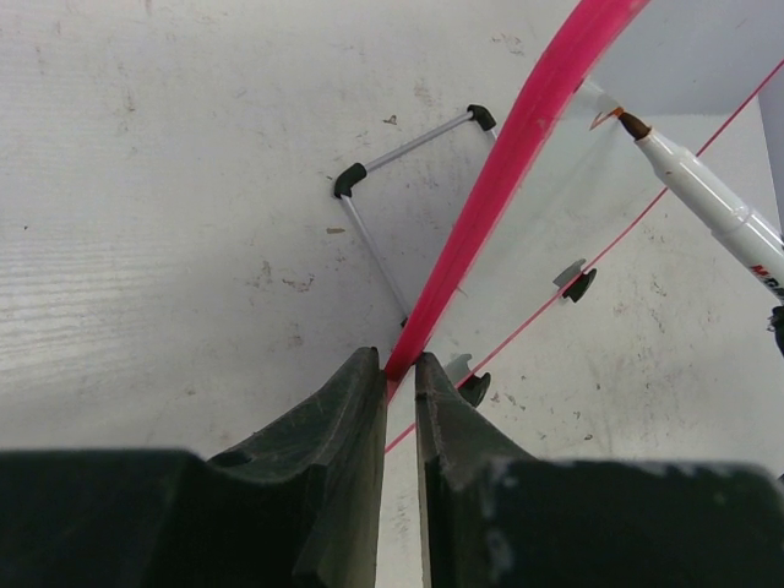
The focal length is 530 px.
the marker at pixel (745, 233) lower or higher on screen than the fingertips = higher
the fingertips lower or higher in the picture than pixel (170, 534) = higher
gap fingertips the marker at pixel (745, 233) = 91 millimetres
